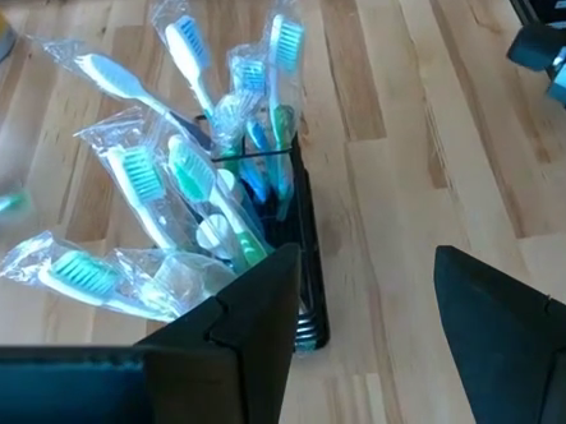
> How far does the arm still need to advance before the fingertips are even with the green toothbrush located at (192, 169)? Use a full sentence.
The forward offset of the green toothbrush located at (192, 169) from the gripper's fingertips along the approach axis is 0.078 meters.
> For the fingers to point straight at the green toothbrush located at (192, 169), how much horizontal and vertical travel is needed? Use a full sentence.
For a straight-on approach to the green toothbrush located at (192, 169), shift the end effector 0.071 meters to the left and 0.005 meters up.
